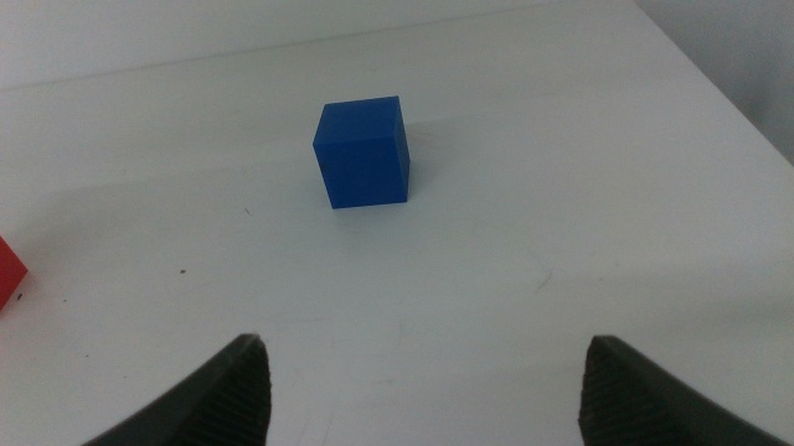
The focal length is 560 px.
The separation between the fingertips and the blue cube at (360, 138) measures 232 millimeters.
